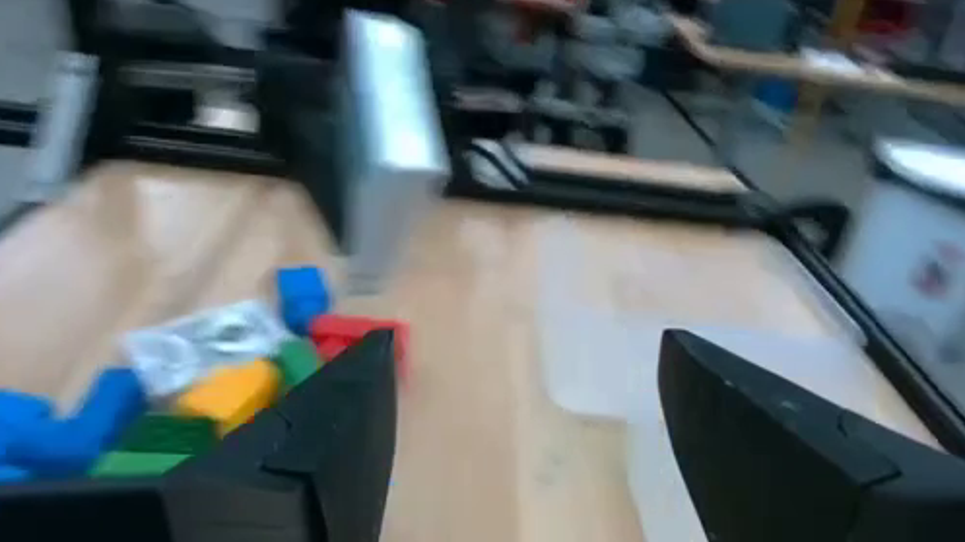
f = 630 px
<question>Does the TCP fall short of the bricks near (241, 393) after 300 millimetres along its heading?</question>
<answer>no</answer>
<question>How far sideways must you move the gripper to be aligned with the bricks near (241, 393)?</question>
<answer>Relative to the jaws, the side-to-side position of the bricks near (241, 393) is 14.4 centimetres to the left.</answer>
